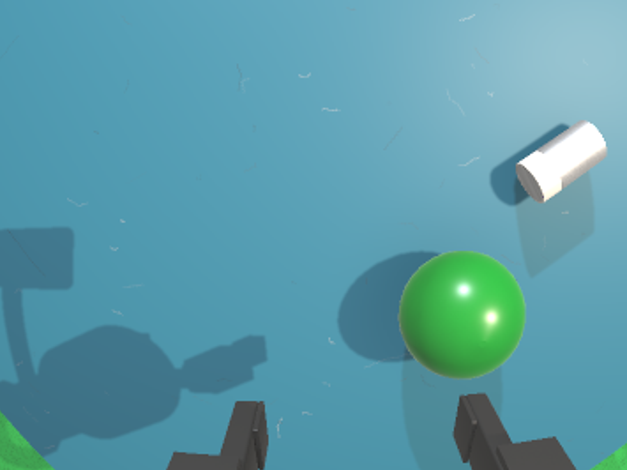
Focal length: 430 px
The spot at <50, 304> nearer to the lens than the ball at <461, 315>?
No.

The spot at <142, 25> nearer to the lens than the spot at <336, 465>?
Yes.

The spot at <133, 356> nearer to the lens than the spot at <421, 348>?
No.

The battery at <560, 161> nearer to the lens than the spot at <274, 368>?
Yes.

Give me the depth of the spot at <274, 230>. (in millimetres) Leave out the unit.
237

